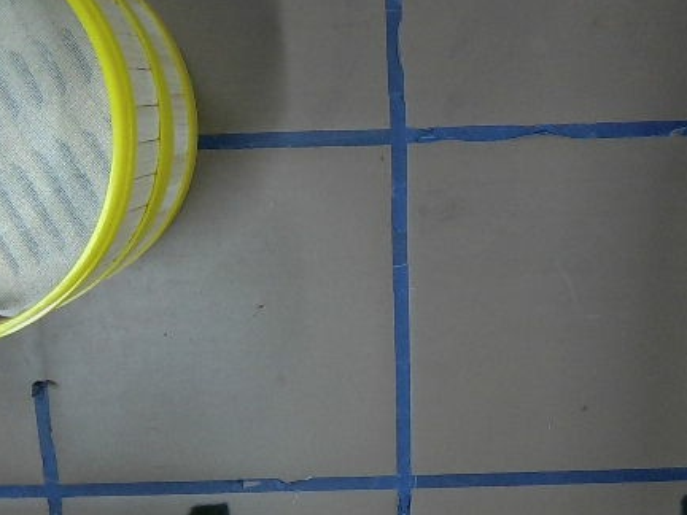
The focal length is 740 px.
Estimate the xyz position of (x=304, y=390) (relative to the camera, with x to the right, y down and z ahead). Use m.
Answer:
(-0.026, 0.090, 0.505)

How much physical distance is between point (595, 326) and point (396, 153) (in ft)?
0.576

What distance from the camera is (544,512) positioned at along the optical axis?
20.17 inches

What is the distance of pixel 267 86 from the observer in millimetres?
466

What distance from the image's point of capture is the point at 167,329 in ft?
1.650

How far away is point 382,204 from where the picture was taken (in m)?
0.476

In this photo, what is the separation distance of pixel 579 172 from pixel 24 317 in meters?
0.330

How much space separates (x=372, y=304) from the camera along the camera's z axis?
490mm

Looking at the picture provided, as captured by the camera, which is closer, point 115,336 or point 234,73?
point 234,73

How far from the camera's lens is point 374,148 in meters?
0.469

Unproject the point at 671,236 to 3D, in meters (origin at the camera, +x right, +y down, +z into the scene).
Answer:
(0.213, -0.014, 0.468)

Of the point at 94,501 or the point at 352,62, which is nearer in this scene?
the point at 352,62

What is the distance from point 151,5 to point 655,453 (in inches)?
17.43

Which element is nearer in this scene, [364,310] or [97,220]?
[97,220]

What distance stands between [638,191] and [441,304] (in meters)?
0.147

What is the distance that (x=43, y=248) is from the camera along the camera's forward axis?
0.404 meters

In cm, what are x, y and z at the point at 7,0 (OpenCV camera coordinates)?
(-16.5, -12.7, 37.5)

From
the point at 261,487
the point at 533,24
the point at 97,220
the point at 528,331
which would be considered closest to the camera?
the point at 97,220

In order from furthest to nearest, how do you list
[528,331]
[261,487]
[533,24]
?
[261,487] > [528,331] > [533,24]

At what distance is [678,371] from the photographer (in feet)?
1.593

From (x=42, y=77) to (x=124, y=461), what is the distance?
271 millimetres

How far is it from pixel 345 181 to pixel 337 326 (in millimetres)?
97

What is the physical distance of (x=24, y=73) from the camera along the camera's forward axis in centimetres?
38.7
